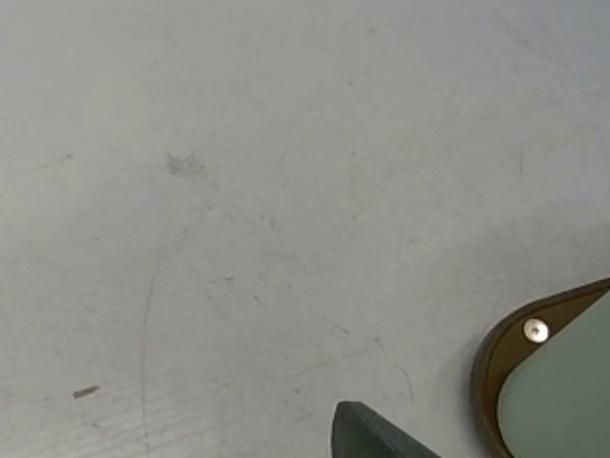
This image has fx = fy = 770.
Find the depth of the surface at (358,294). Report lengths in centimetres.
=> 39.7 cm.
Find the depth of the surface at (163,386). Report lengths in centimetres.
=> 35.6 cm.
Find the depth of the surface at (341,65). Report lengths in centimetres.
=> 45.0 cm.
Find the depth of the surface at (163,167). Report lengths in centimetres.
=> 40.2 cm.
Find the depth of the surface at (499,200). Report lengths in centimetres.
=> 43.6 cm.
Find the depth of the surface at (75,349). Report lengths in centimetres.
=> 35.3 cm.
